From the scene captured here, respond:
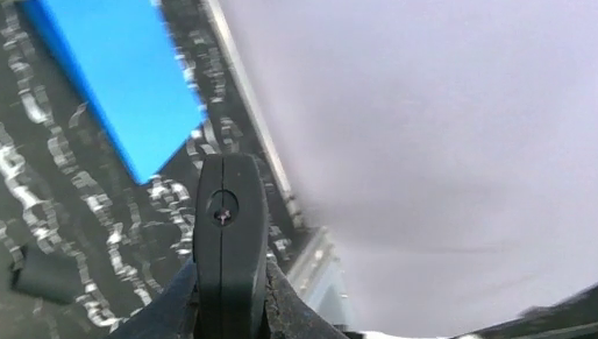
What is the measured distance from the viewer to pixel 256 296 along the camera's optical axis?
9.1 cm

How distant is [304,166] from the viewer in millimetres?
842

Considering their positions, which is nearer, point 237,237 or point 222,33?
point 237,237

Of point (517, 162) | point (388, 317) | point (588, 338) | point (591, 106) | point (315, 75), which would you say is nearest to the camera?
point (588, 338)

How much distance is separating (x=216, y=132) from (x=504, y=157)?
1.283 feet

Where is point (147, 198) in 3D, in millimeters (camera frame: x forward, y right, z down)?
(527, -164, 31)

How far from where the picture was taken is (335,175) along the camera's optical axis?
2.713 feet

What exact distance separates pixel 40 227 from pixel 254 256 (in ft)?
1.257

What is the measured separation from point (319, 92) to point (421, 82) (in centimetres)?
15.0

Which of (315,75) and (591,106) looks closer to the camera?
(591,106)

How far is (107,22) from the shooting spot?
19.99 inches

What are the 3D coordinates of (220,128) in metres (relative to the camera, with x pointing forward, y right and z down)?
(0.677, -0.107, -0.054)

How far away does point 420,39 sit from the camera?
696 millimetres

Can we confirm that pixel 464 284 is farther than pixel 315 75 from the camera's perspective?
Yes

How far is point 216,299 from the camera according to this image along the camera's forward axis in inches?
3.49

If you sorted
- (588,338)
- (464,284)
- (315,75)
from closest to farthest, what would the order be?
(588,338) → (315,75) → (464,284)

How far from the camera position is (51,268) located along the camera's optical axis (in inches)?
15.90

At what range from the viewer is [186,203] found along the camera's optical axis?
1.917 feet

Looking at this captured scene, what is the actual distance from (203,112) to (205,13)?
0.154 meters

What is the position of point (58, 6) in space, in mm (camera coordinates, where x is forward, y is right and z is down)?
(449, -221, -150)

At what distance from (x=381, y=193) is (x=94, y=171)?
0.472m

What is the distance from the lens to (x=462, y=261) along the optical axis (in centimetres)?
80.5

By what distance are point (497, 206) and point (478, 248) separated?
0.250 ft
